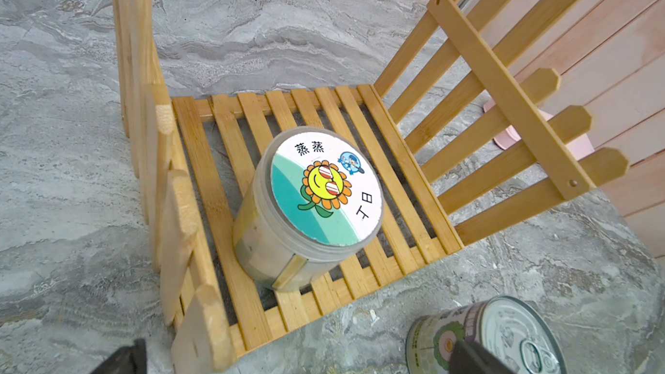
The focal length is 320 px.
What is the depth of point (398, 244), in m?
0.303
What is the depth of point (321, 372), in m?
0.247
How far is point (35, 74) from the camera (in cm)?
28.1
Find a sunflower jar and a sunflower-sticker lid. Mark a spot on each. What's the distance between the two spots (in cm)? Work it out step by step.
Sunflower jar: at (311, 213), depth ≈ 18.4 cm
Sunflower-sticker lid: at (323, 177), depth ≈ 19.9 cm
Gap across the image ≈ 2.1 cm
Depth gap = 19.9 - 18.4 = 1.5 cm
Total distance = √(gap across the image² + depth gap²) = √(2.1² + 1.5²) = 2.6 cm
